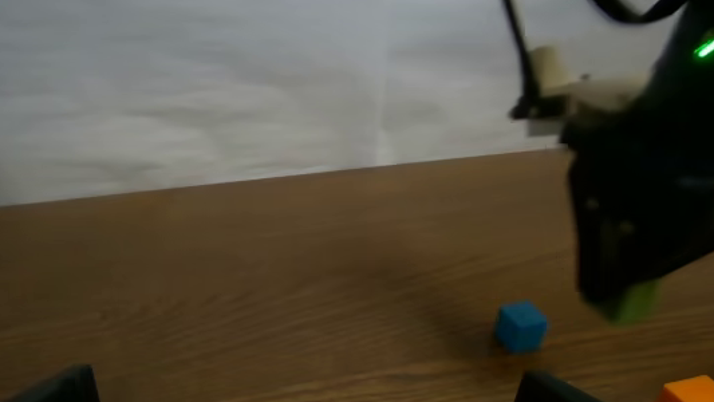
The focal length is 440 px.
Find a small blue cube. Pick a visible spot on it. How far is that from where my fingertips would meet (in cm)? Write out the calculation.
Where the fingertips would meet: pixel (302, 396), depth ≈ 9.6 cm
Small blue cube: pixel (523, 323), depth ≈ 32.6 cm
Ahead = object depth − fingertip depth = 32.6 − 9.6 = 23.0 cm
Right of the fingertips ≈ 16.7 cm
Down from the fingertips ≈ 3.1 cm
Straight-line distance = √(ahead² + right² + down²) = √(23.0² + 16.7² + 3.1²) = 28.6 cm
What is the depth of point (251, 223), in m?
0.53
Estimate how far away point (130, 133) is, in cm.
58.0
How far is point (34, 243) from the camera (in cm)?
50.4
